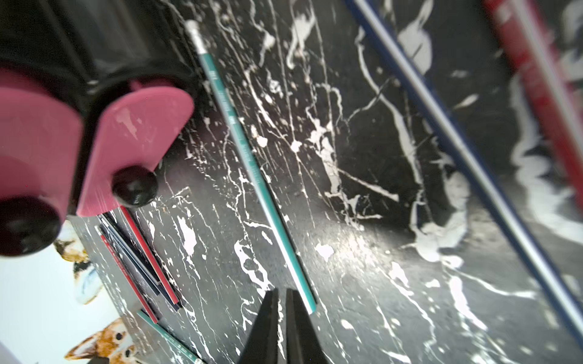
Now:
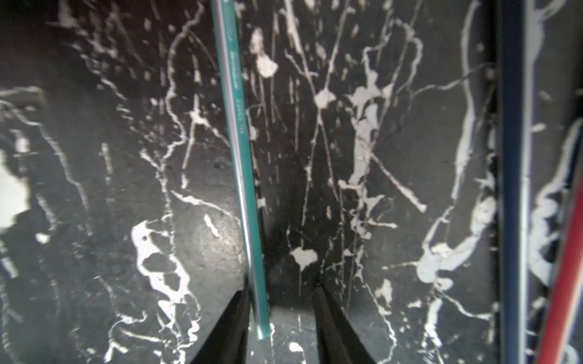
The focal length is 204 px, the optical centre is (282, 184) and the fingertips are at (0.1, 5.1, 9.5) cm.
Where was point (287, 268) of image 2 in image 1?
[317, 260]
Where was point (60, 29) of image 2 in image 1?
[188, 159]
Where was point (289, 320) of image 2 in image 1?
[333, 301]
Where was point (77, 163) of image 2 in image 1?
[206, 216]
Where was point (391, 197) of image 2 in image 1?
[366, 195]
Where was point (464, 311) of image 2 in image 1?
[493, 288]
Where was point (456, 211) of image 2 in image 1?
[427, 192]
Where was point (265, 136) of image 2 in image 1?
[275, 178]
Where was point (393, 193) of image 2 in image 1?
[365, 192]
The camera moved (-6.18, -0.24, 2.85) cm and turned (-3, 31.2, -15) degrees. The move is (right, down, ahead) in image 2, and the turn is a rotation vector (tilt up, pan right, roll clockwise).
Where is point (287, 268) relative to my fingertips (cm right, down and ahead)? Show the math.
Match in image 1: (317, 260)
Lens distortion: small
Without the rotation = (317, 260) rotated by (3, -31.2, 15) degrees = (182, 245)
Parallax in x = 182 − 287 = -105 px
Pixels from centre = 182 − 282 = -100 px
Depth = (focal length × move right − pixels from centre × move ahead) / parallax = (204 × (-6.18) − (-100) × 2.85) / (-105) = (-1260.72 − (-285)) / (-105) = -975.72 / (-105) = 9.3 cm
Right of the camera ≈ 0.2 cm
Down from the camera ≈ 3.6 cm
Offset = (right, down, depth) − fingertips = (0.2, 3.6, 9.3) − (0.1, 5.1, 9.5) = (0.1, -1.5, -0.2) cm
Is that point where the fingertips would close? maybe
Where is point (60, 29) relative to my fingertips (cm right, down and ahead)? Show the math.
Match in image 1: (188, 159)
Lens distortion: small
Without the rotation = (188, 159) rotated by (3, -31.2, 15) degrees = (1, 71)
Parallax in x = 1 − 60 = -59 px
Pixels from centre = 1 − 282 = -281 px
Depth = (focal length × move right − pixels from centre × move ahead) / parallax = (204 × (-6.18) − (-281) × 2.85) / (-59) = (-1260.72 − (-800.85)) / (-59) = -459.87 / (-59) = 7.8 cm
Right of the camera ≈ -8.5 cm
Down from the camera ≈ -5.5 cm
Offset = (right, down, depth) − fingertips = (-8.5, -5.5, 7.8) − (0.1, 5.1, 9.5) = (-8.6, -10.6, -1.7) cm
Is that point where the fingertips would close? no
